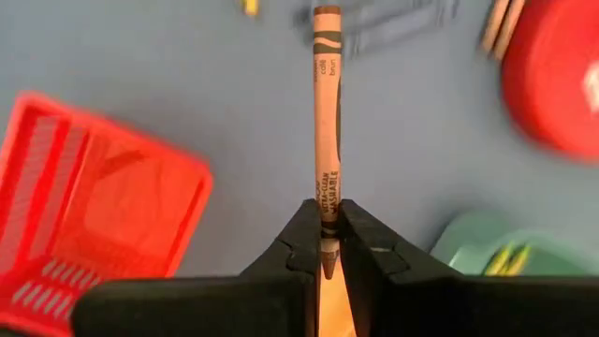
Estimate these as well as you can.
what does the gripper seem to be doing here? picking up or moving a crayon
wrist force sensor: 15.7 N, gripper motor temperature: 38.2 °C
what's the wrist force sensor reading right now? the wrist force sensor reads 15.7 N.
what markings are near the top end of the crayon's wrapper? dark bands around it
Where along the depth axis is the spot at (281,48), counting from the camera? 21.3 centimetres
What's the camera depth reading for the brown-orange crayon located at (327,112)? 9.3 centimetres
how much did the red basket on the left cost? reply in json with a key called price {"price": "can't tell from the photo"}
